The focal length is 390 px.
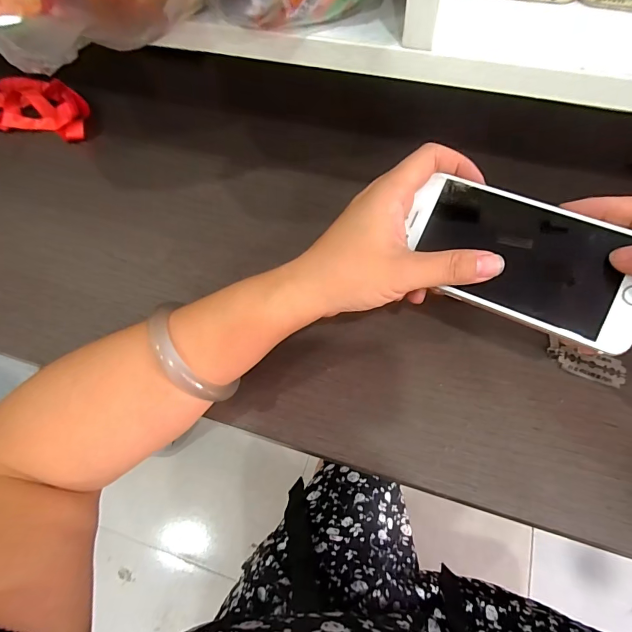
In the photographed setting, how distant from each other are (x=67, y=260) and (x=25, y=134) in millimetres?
184

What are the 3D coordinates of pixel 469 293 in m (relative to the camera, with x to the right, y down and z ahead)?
(0.088, -0.012, 0.220)

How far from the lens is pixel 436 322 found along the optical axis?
280 millimetres

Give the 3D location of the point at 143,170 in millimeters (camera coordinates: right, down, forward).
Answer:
(-164, -138, 382)

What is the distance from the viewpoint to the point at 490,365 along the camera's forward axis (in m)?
0.261

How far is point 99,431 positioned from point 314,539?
0.364m

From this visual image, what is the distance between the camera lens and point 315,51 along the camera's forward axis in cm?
22.4

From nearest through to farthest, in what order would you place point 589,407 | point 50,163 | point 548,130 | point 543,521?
point 543,521 → point 589,407 → point 548,130 → point 50,163

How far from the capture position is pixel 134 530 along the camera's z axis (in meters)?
0.983

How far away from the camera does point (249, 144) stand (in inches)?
15.58

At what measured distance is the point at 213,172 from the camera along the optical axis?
1.237ft

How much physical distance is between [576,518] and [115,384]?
0.274 metres

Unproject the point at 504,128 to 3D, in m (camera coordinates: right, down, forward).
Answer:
(0.172, -0.168, 0.351)

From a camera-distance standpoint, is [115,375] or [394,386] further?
[394,386]

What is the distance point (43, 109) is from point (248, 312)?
38.2 cm

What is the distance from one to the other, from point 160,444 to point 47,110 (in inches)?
15.27

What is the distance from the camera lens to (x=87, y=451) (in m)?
0.222

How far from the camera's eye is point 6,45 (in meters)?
0.203

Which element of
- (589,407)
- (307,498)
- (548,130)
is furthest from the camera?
(307,498)

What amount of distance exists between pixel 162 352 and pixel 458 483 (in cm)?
18.9

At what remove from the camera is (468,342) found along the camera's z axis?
0.270 metres

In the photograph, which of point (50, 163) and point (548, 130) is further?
point (50, 163)

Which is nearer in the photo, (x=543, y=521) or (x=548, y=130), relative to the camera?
(x=543, y=521)
